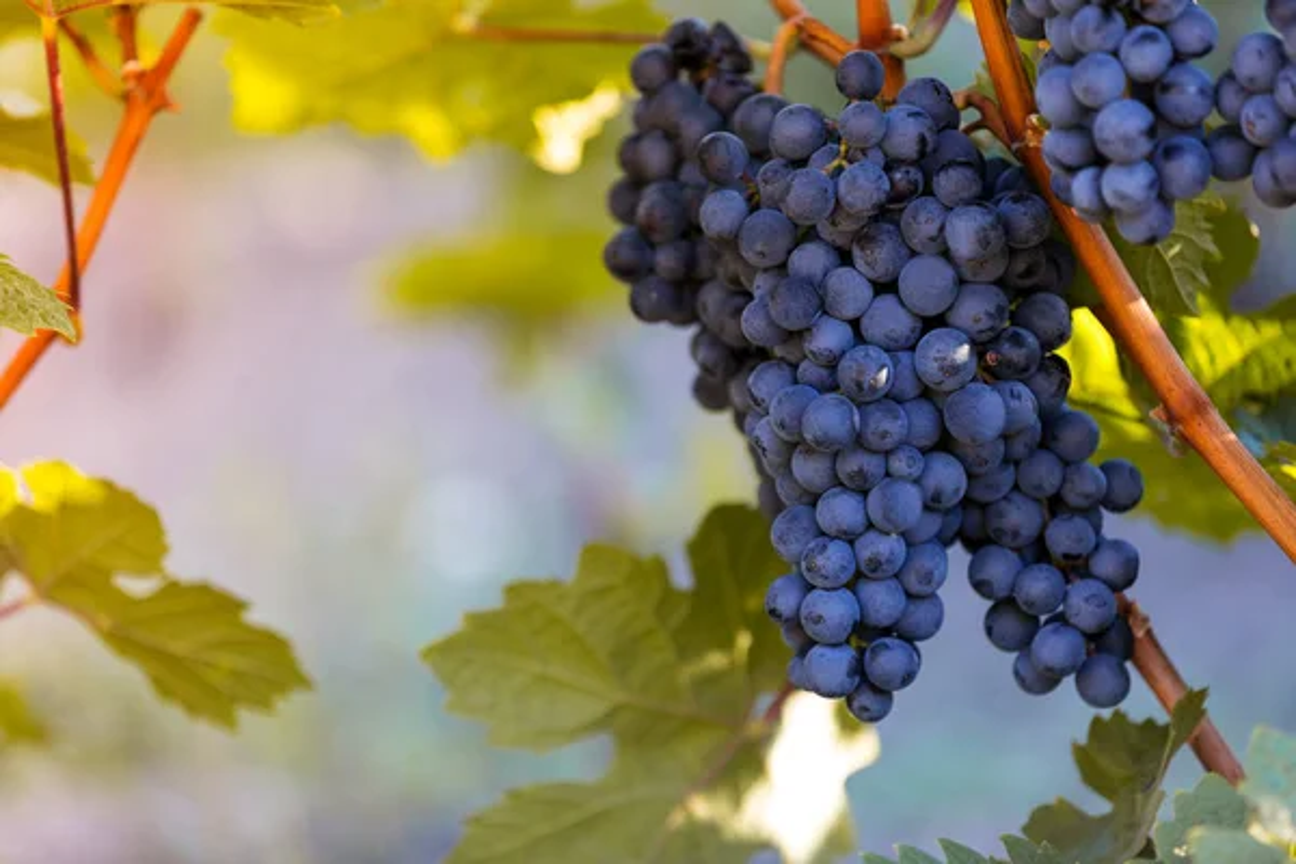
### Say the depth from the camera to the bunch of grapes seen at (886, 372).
In camera coordinates, the bunch of grapes seen at (886, 372) has a depth of 523mm.

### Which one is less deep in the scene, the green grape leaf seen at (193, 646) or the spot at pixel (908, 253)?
Weighing the green grape leaf seen at (193, 646) against the spot at pixel (908, 253) for camera distance, the nearer is the spot at pixel (908, 253).

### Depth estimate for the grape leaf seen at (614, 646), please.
As far as I can tell, the grape leaf seen at (614, 646) is 679mm from the camera.

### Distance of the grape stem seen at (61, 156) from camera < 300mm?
nope

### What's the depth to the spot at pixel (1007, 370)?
The camera depth at the spot at pixel (1007, 370) is 531mm.

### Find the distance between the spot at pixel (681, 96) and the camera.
From the lens, the spot at pixel (681, 96) is about 598mm away.

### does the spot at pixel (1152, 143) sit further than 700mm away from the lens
nope

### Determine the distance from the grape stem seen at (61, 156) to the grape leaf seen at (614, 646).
As the crow flies, the grape stem seen at (61, 156) to the grape leaf seen at (614, 646) is 221mm.

